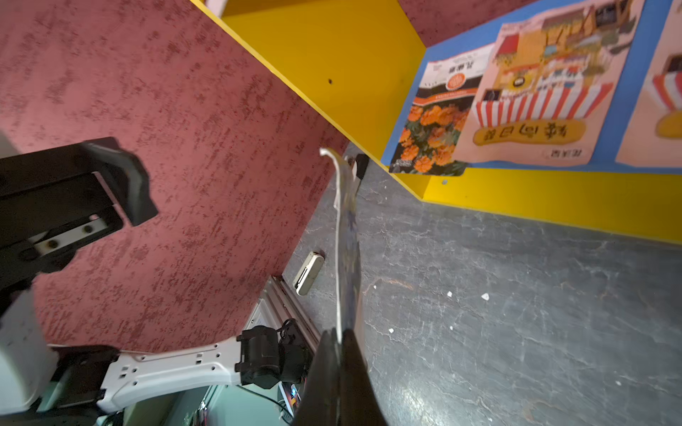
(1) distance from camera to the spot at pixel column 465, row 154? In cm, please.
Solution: 26.4cm
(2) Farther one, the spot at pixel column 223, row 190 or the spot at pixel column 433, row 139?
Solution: the spot at pixel column 223, row 190
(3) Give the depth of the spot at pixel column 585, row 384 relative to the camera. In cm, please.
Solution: 23.6cm
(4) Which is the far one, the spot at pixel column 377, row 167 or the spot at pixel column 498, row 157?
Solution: the spot at pixel column 377, row 167
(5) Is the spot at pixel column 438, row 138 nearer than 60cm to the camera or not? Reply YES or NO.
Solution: YES
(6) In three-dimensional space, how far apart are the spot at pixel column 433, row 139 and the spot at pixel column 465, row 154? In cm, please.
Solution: 5.4cm
